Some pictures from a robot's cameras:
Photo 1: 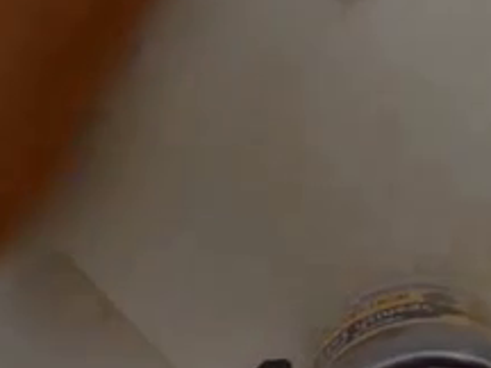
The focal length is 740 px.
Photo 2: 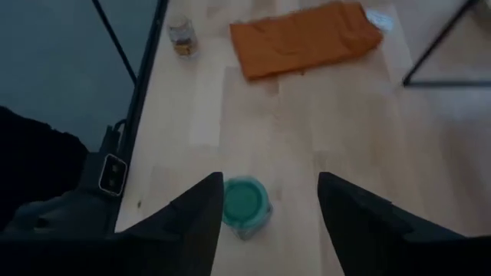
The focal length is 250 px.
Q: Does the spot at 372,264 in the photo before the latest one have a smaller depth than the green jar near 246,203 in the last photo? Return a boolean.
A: true
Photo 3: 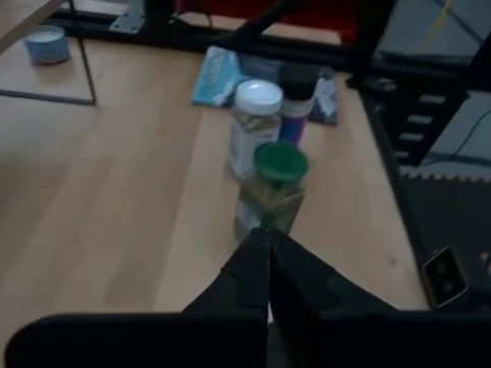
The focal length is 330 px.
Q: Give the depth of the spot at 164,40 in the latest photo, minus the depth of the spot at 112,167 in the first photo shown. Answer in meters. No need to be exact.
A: 0.46 meters
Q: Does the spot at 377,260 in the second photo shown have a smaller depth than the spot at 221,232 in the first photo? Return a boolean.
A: true
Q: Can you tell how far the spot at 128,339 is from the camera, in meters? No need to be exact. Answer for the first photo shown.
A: about 0.14 meters
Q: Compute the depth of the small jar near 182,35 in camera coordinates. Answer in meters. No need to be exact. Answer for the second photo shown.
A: about 0.37 meters
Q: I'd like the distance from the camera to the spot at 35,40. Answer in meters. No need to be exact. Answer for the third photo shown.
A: about 0.49 meters
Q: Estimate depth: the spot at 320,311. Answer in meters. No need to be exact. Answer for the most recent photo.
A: about 0.06 meters
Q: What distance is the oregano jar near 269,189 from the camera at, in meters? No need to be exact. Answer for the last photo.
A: about 0.26 meters
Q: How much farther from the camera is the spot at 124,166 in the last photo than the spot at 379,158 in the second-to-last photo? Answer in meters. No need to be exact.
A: 0.05 meters
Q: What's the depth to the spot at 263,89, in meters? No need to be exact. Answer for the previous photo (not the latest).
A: about 0.38 meters
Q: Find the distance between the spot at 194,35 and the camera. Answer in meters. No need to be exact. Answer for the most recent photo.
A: about 0.60 meters
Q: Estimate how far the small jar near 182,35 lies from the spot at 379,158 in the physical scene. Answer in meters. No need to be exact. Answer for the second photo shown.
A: about 0.33 meters
